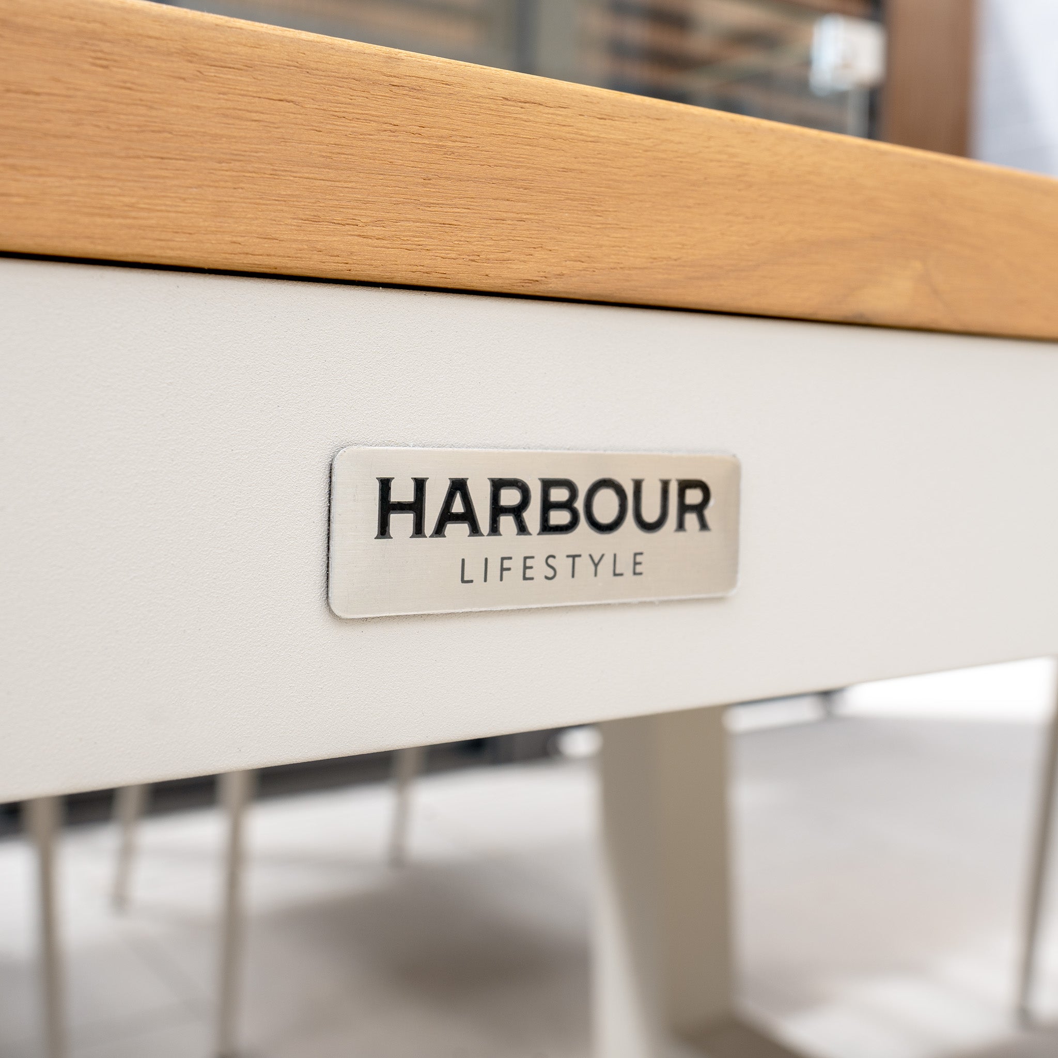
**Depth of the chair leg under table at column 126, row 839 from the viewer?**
about 204 cm

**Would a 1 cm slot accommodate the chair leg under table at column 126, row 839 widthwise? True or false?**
false

